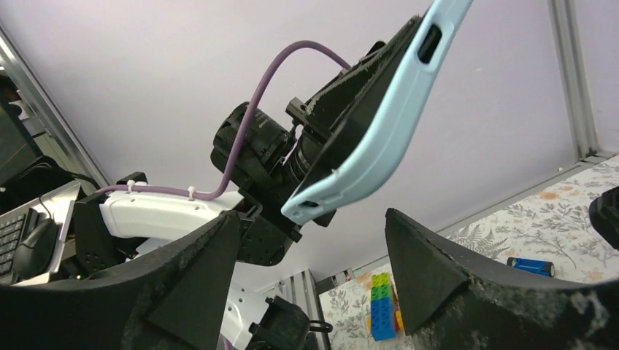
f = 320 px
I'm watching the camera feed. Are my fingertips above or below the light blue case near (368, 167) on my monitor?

Below

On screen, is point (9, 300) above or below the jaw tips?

Below

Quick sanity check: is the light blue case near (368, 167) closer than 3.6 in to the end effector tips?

Yep

